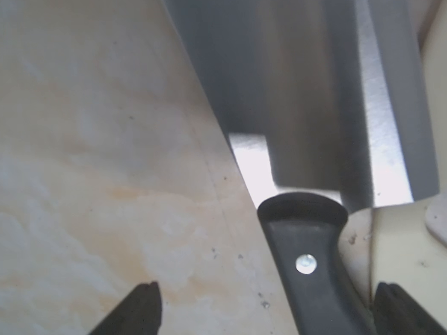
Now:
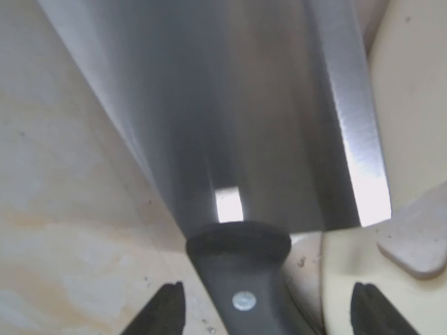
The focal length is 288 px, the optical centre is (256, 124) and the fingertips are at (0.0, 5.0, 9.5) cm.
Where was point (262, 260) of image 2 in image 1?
[324, 226]
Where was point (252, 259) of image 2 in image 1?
[316, 224]
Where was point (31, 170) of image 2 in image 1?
[134, 148]
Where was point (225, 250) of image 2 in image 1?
[293, 214]
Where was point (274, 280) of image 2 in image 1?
[332, 247]
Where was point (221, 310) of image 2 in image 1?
[284, 273]
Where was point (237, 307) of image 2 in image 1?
[299, 270]
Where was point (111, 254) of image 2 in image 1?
[187, 226]
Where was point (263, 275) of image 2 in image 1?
[323, 241]
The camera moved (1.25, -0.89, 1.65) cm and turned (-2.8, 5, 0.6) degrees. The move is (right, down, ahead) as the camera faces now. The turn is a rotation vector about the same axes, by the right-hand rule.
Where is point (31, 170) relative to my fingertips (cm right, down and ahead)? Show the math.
Same point in image 1: (134, 148)
Lens distortion: small
Without the rotation = (134, 148) rotated by (2.8, -5, -0.6) degrees = (104, 136)
Shift in x = 104 - 31 = 73 px
Pixels from centre = 104 - 256 = -152 px
Depth = (focal length · move right - pixels from centre · move ahead) / shift = (288 · 1.25 - (-152) · 1.65) / 73 = (360 - (-250.8)) / 73 = 610.8 / 73 = 8.4 cm
Right of the camera ≈ -6.6 cm
Down from the camera ≈ 1.2 cm
Offset = (right, down, depth) - fingertips = (-6.6, 1.2, 8.4) - (0.0, 5.0, 9.5) = (-6.6, -3.8, -1.1) cm
Is that point where the fingertips would close? no
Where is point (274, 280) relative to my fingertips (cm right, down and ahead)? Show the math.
Same point in image 1: (332, 247)
Lens distortion: small
Without the rotation = (332, 247) rotated by (2.8, -5, -0.6) degrees = (306, 228)
Shift in y = 228 - 280 = -52 px
Pixels from centre = 228 - 124 = 104 px
Depth = (focal length · move down - pixels from centre · move ahead) / shift = (288 · (-0.89) - 104 · 1.65) / (-52) = (-256.32 - 171.6) / (-52) = -427.92 / (-52) = 8.2 cm
Right of the camera ≈ 0.5 cm
Down from the camera ≈ 4.2 cm
Offset = (right, down, depth) - fingertips = (0.5, 4.2, 8.2) - (0.0, 5.0, 9.5) = (0.5, -0.8, -1.3) cm
Is that point where the fingertips would close? maybe
